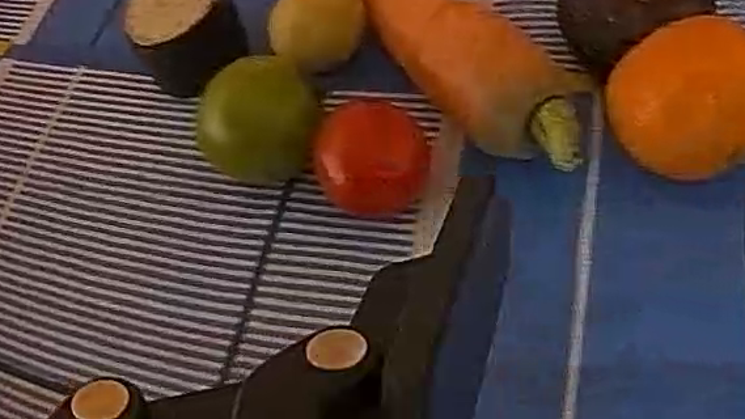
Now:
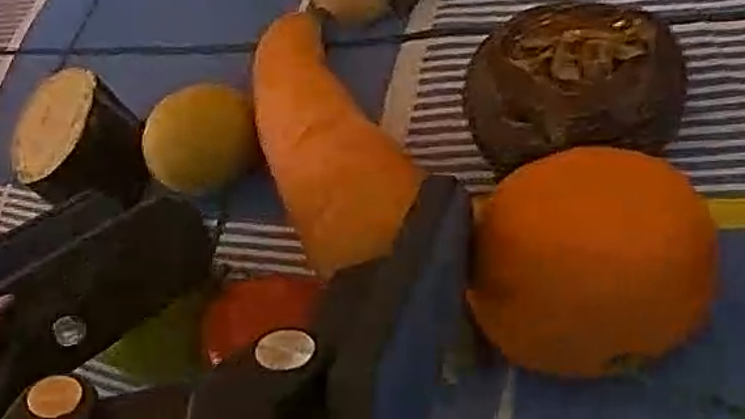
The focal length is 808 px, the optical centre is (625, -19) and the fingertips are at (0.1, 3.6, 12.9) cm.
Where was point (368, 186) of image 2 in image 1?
[503, 48]
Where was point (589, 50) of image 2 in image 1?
out of view
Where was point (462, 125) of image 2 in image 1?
[549, 24]
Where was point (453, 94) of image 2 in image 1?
[531, 4]
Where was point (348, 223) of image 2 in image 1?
[490, 64]
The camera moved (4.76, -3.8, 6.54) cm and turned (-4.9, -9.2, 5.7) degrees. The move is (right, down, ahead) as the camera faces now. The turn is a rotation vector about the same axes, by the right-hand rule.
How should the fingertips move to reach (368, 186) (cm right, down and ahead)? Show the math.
Match in image 1: (503, 48)
Lens distortion: large, but it has little effect on this depth
With the camera's turn undone = (503, 48) rotated by (4.9, 9.2, -5.7) degrees = (637, -16)
Shift in x = 637 - 368 = 269 px
Pixels from centre = 637 - 625 = 12 px
Depth = (focal length * move right - pixels from centre * move ahead) / shift = (808 * 4.76 - 12 * 6.54) / 269 = (3846.08 - 78.48) / 269 = 3767.6 / 269 = 14.0 cm
Right of the camera ~ -4.7 cm
Down from the camera ~ 3.8 cm
From the fingertips = (right, down, depth) - fingertips = (-4.7, 3.8, 14.0) - (0.1, 3.6, 12.9) = (-4.8, 0.2, 1.1) cm
Is that point where the fingertips would close? maybe
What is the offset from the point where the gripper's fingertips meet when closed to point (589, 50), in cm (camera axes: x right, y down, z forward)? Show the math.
Match in image 1: out of view, so can't triangulate
Estimated depth ~ 15.1 cm
Right of the camera = (x - centre x) * depth / focal length = (589 - 625) * 15.1 / 808 = -0.7 cm
Down from the camera = (y - centre y) * depth / focal length = (50 - (-19)) * 15.1 / 808 = 1.3 cm
From the fingertips = (right, down, depth) - fingertips = (-0.7, 1.3, 15.1) - (0.1, 3.6, 12.9) = (-0.8, -2.3, 2.2) cm
Is that point where the fingertips would close? no
